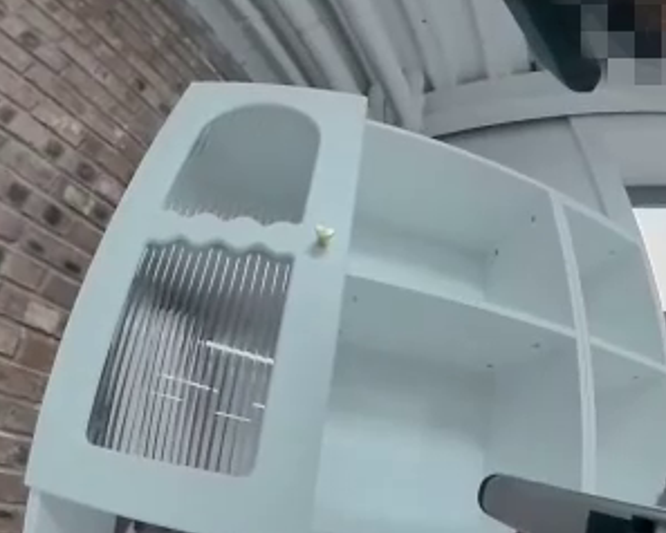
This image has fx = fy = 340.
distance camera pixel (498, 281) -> I'd say 734 mm.
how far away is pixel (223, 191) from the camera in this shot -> The depth is 458 mm.
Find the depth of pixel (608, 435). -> Roughly 559 mm.
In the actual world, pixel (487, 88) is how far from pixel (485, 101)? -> Around 95 mm.
